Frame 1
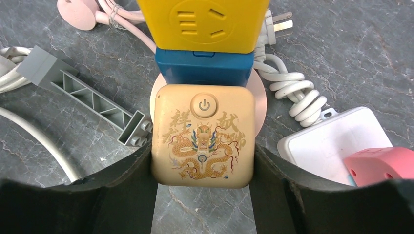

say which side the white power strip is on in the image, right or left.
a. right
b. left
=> a. right
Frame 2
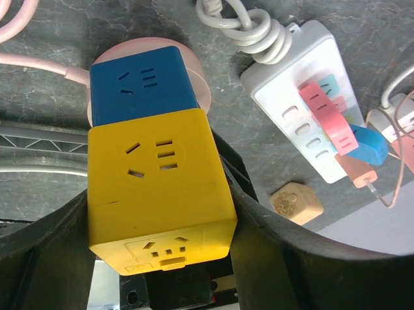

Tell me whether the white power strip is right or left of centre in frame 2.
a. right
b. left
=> a. right
